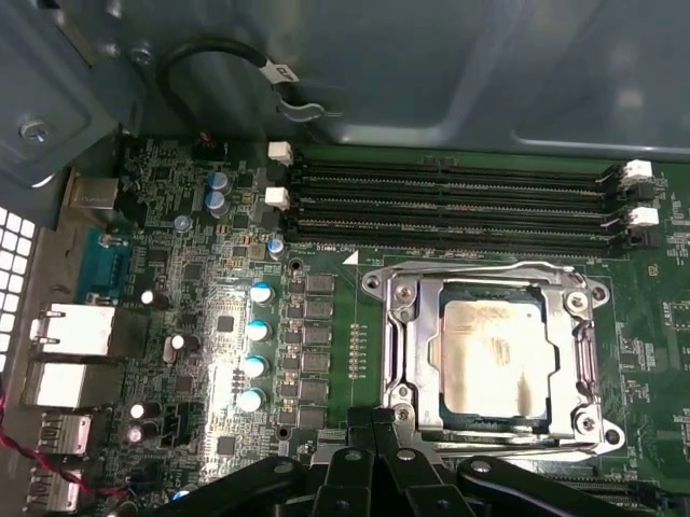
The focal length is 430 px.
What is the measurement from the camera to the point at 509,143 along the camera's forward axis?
0.616ft

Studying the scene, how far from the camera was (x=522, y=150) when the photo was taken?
0.624ft

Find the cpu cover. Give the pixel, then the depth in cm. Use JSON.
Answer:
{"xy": [588, 355], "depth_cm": 16.5}

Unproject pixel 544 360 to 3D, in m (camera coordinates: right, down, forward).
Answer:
(0.078, 0.037, 0.164)

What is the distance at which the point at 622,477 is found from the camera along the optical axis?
16.0 cm

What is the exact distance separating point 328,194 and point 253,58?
0.061 meters

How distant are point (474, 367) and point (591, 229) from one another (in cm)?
7.9

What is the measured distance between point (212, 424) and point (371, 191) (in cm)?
11.4

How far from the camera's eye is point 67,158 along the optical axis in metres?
0.136

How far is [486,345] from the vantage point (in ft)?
0.537

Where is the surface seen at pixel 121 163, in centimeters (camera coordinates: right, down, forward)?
(-9.7, -4.4, 18.7)

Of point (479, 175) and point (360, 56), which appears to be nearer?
point (360, 56)

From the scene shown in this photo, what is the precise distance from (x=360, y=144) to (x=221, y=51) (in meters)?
0.076

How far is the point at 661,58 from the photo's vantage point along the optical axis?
0.135 m

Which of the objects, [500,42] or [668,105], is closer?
[500,42]

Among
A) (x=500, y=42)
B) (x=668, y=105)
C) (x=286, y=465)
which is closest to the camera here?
(x=286, y=465)

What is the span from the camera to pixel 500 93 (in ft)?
0.513

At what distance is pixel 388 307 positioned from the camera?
17.0cm
